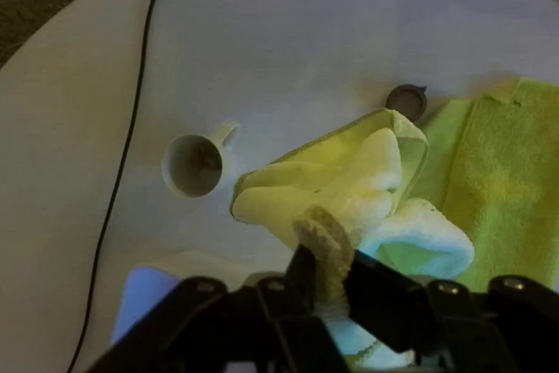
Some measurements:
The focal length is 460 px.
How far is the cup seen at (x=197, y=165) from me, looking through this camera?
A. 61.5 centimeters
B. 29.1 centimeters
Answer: A. 61.5 centimeters
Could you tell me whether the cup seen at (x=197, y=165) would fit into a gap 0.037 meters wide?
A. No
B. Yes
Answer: A. No
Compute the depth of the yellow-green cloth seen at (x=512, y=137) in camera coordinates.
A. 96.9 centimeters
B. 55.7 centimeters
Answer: B. 55.7 centimeters
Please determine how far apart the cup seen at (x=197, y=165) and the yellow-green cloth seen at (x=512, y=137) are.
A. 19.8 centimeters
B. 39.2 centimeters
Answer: B. 39.2 centimeters
